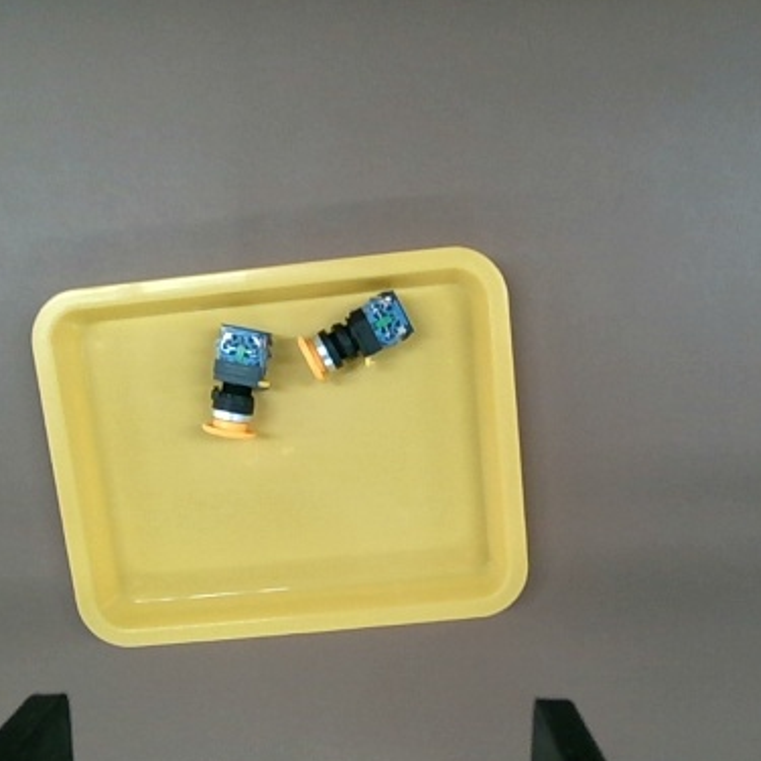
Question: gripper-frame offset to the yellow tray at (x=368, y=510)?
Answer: It's 1.9 cm right, 4.7 cm down and 42.3 cm forward.

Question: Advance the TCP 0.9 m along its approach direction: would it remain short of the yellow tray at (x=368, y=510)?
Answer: no

